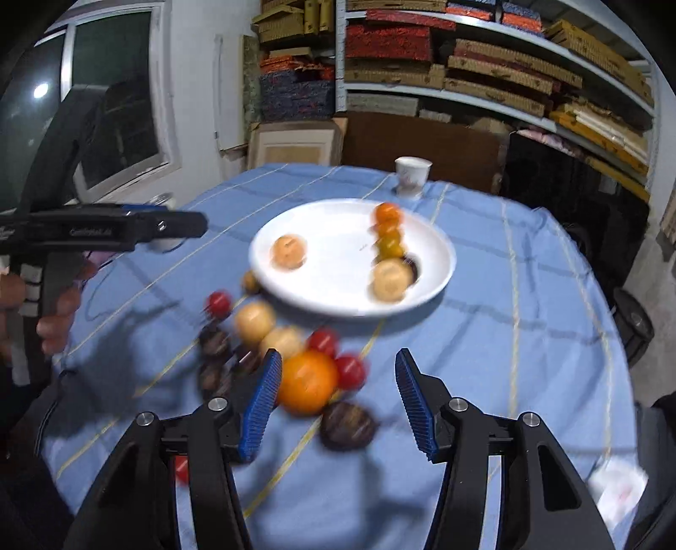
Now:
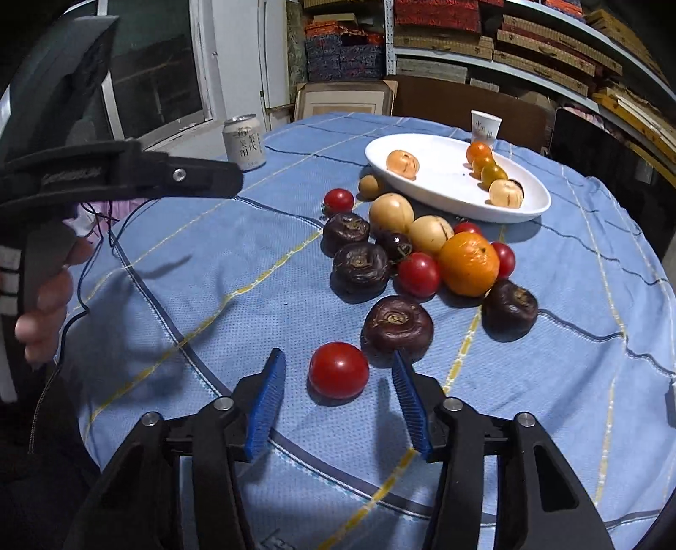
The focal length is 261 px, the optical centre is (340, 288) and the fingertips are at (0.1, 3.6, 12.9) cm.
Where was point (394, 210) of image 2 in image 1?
[248, 325]
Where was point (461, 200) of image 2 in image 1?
[324, 303]
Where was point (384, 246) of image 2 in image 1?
[233, 363]
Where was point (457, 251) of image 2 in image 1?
[291, 375]
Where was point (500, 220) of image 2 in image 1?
[377, 315]
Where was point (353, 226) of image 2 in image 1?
[217, 338]
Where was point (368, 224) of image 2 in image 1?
[228, 337]
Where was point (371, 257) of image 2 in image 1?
[221, 373]
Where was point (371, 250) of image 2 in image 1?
[223, 365]
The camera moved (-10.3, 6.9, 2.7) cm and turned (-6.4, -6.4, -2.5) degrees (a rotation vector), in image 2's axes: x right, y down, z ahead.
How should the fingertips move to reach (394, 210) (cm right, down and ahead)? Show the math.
Match in image 1: (248, 325)
Lens distortion: small
Without the rotation = (248, 325) rotated by (6.4, 6.4, 2.5) degrees = (279, 292)
Disparity in x = 279 - 394 = -115 px
Pixels from centre = 279 - 340 = -61 px
Depth = (focal length × move right - pixels from centre × move ahead) / disparity = (261 × (-10.3) - (-61) × 2.7) / (-115) = (-2688.3 - (-164.7)) / (-115) = -2523.6 / (-115) = 21.9 cm
Right of the camera ≈ 4.8 cm
Down from the camera ≈ -6.8 cm
Offset = (right, down, depth) - fingertips = (4.8, -6.8, 21.9) - (0.1, 3.6, 12.9) = (4.7, -10.4, 9.0) cm
Is that point where the fingertips would close? no
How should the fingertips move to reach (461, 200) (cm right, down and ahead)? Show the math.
Match in image 1: (324, 303)
Lens distortion: too large to triangulate
Depth ≈ 20.7 cm
Right of the camera ≈ 10.9 cm
Down from the camera ≈ -7.9 cm
Offset = (right, down, depth) - fingertips = (10.9, -7.9, 20.7) - (0.1, 3.6, 12.9) = (10.8, -11.5, 7.8) cm
Is that point where the fingertips would close? no
